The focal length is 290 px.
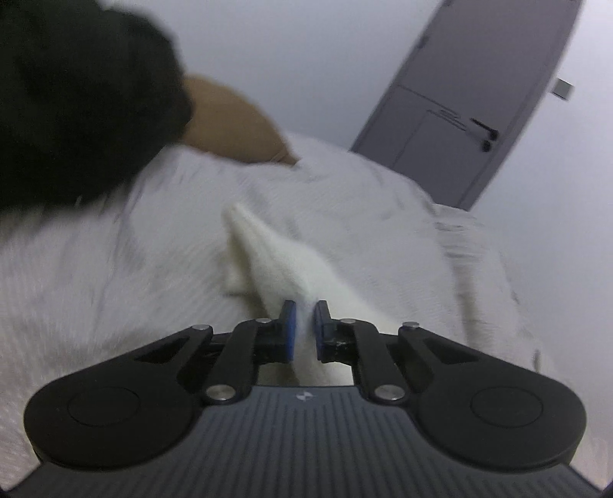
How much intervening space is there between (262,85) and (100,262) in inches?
57.15

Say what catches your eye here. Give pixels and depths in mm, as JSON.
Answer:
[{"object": "grey door", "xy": [479, 100], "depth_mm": 1124}, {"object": "brown cushion-like form", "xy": [234, 126], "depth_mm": 411}]

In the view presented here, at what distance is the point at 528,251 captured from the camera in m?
0.909

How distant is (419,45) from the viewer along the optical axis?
1.393 meters

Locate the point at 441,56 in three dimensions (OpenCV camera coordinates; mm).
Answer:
(800, -1155, 1305)

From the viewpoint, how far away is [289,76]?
133.5 cm

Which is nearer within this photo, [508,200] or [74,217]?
[74,217]

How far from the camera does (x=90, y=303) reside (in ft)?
0.465

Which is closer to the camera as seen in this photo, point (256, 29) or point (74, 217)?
point (74, 217)

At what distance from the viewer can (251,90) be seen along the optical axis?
52.41 inches

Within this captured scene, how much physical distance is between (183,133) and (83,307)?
28.4 centimetres

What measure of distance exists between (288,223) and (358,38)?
4.946 ft

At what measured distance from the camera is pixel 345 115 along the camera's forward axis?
5.244 feet

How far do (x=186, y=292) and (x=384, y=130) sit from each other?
5.713 ft

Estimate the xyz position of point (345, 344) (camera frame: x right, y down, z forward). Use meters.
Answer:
(0.014, 0.035, 0.102)

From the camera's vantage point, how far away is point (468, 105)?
3.857 ft

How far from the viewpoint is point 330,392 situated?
63 mm

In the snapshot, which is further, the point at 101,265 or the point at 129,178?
the point at 129,178
